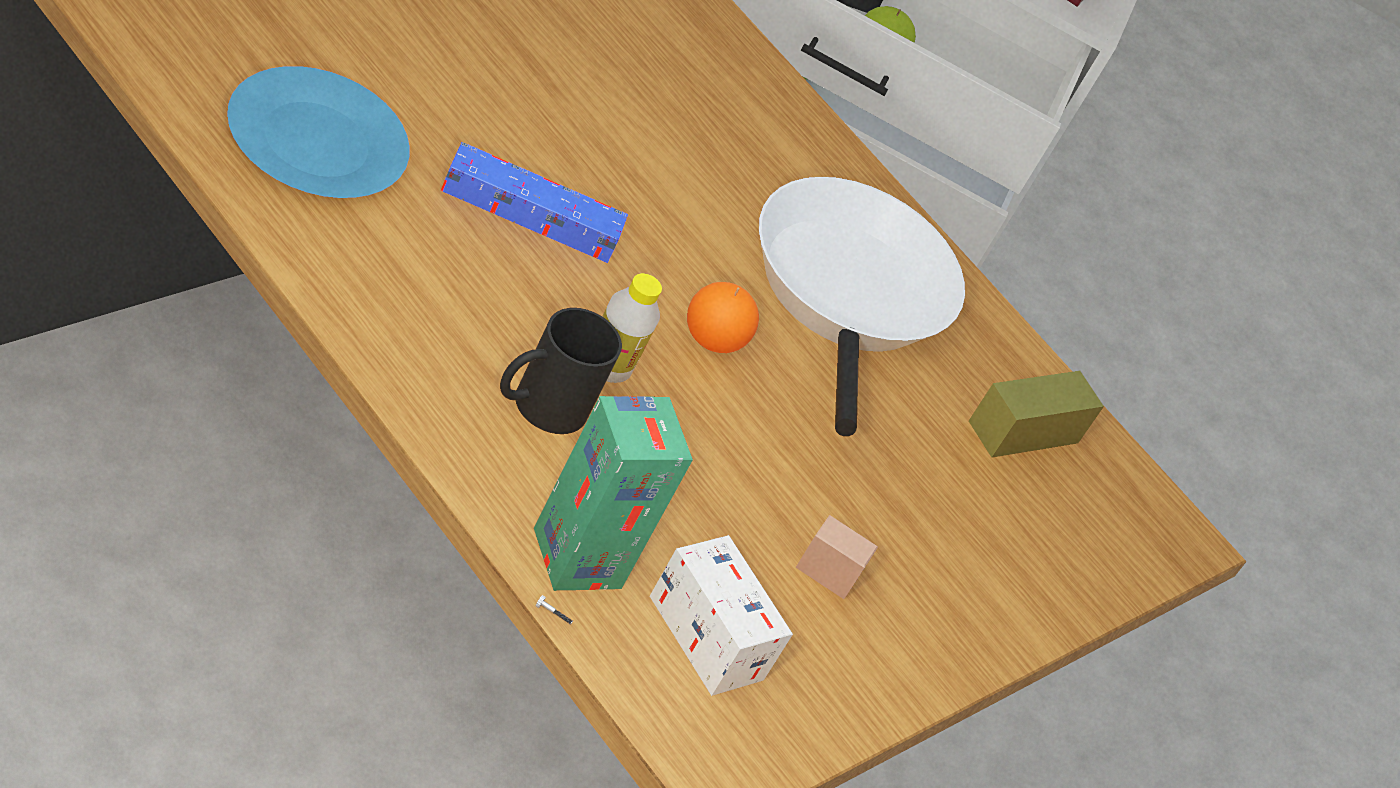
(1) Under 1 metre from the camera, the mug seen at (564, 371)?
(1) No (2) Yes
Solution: 1
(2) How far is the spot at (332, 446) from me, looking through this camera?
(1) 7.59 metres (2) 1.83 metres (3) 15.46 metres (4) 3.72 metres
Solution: 4
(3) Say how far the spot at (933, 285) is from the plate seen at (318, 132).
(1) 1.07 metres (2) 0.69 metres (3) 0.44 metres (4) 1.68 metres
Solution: 2
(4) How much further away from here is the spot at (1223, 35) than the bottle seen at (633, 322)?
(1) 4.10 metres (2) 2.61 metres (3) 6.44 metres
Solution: 2
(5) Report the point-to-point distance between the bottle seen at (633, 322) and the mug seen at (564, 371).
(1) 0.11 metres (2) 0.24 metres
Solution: 1
